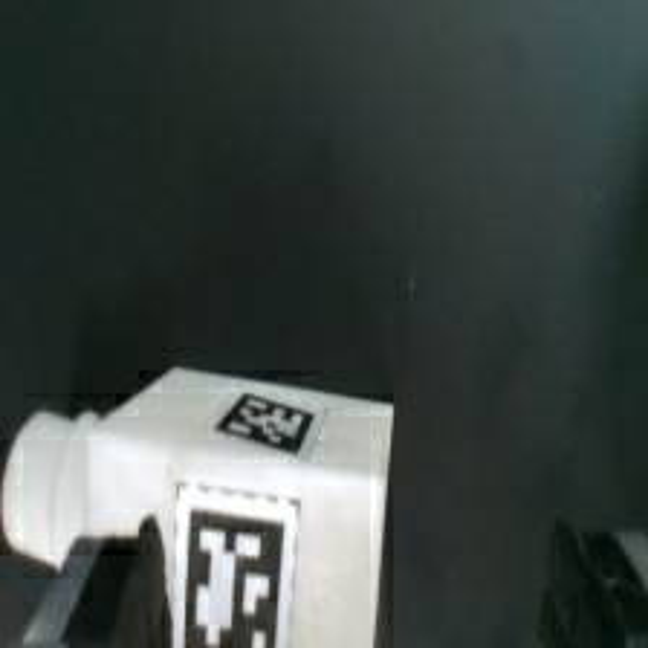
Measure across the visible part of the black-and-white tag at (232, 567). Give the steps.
Actual span ≈ 2.5 cm
Opposite edges: (178, 566), (294, 570)
Span in the image = sqrt((294 - 178)^2 + (570 - 566)^2) = 116 px
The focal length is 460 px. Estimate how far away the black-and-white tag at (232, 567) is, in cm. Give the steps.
Distance from the camera = focal length * actual span / span in the image = 460 * 2.5 / 116 = 9.9 cm
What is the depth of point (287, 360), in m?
0.129
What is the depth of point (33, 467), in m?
0.108
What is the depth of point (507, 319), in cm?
13.3
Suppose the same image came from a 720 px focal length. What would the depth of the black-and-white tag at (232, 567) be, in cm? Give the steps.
Distance from the camera = focal length * actual span / span in the image = 720 * 2.5 / 116 = 15.5 cm
